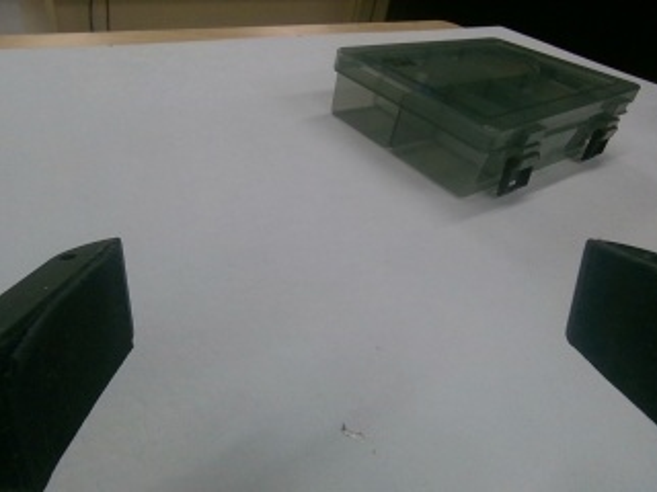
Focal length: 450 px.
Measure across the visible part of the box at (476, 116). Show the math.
True size ≈ 21.1 cm
Edge pixels: (335, 116), (621, 116)
Size in the image = 621 - 335 = 286 px
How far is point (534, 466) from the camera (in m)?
0.145
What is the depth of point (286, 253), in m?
0.206
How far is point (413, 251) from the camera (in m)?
0.222
